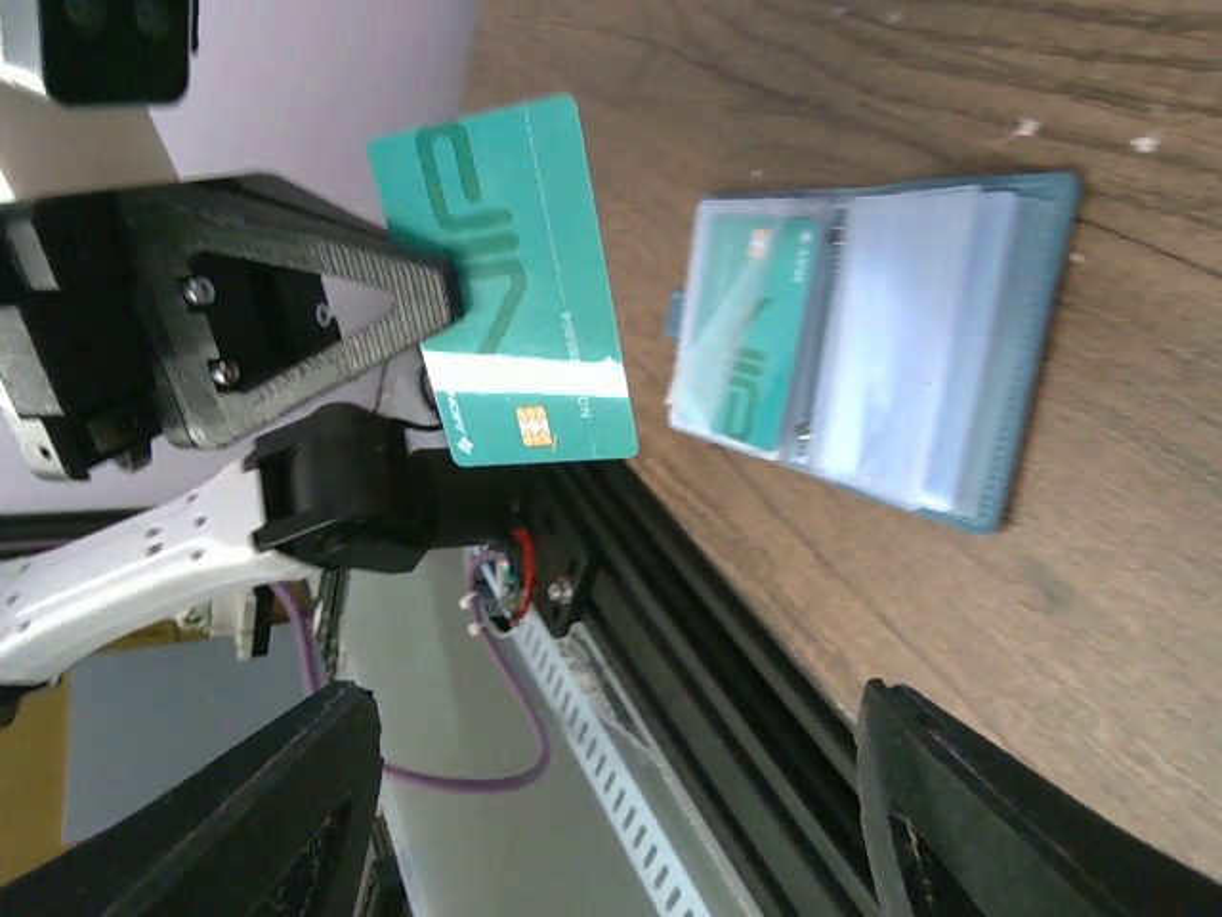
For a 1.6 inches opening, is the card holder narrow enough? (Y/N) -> N
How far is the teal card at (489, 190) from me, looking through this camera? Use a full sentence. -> The camera sees the teal card at (489, 190) at a depth of 6.7 inches.
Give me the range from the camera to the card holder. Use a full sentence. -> The depth at the card holder is 9.7 inches.
